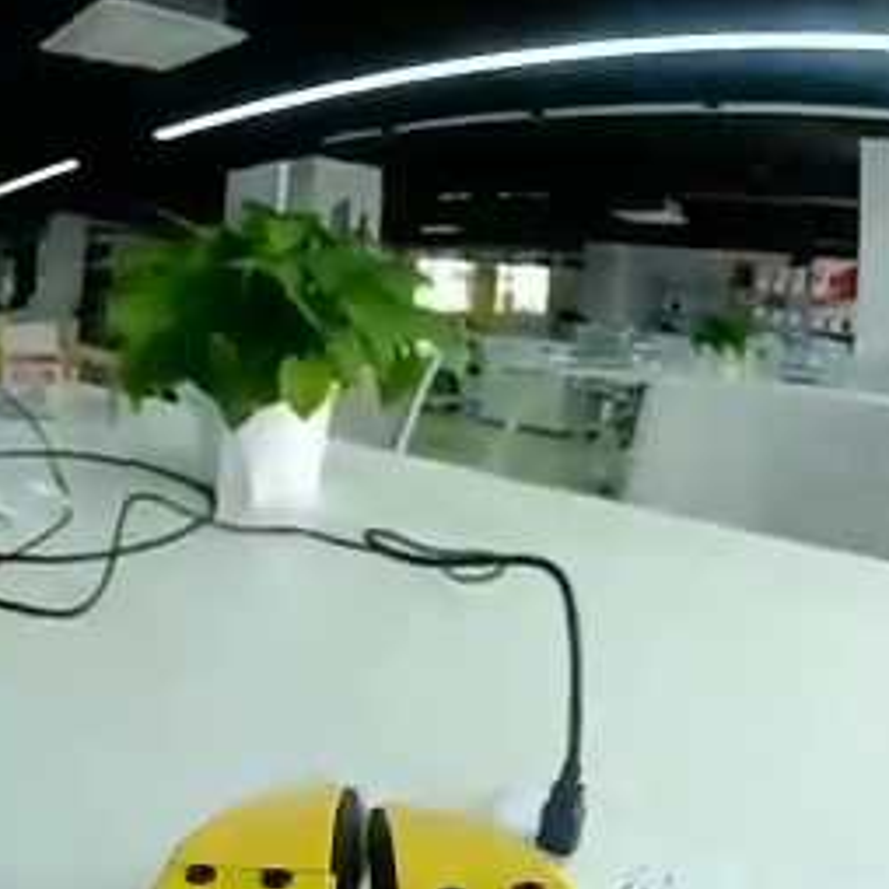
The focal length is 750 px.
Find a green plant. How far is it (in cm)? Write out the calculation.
Position in the image: (264, 309)
Edge pixels: (110, 336), (418, 290)
Size in the image = √((418 - 110)² + (336 - 290)²) = 311 px
True size ≈ 30.0 cm
Distance = focal length × true size / size in the image = 750 × 30.0 / 311 = 72.3 cm
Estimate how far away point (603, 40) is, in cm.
344.8
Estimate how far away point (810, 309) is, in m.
4.898
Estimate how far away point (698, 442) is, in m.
0.888
